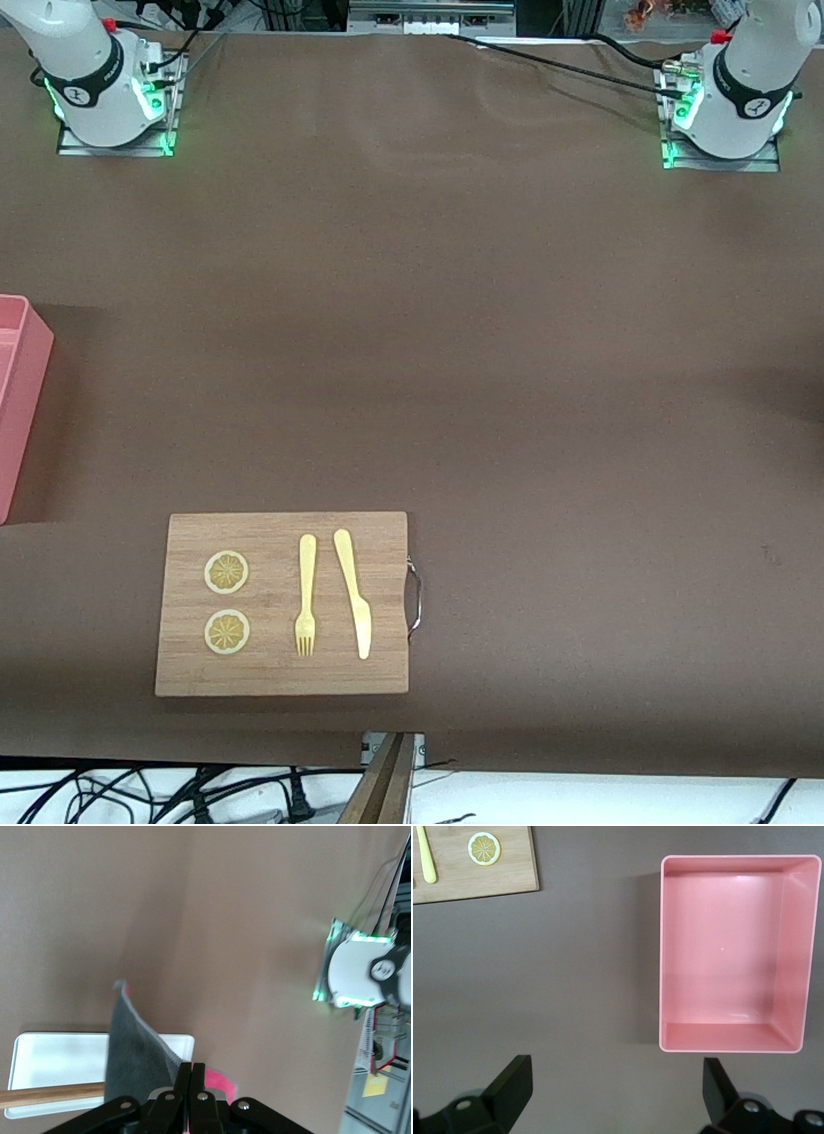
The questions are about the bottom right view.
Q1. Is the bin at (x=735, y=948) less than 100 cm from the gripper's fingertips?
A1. yes

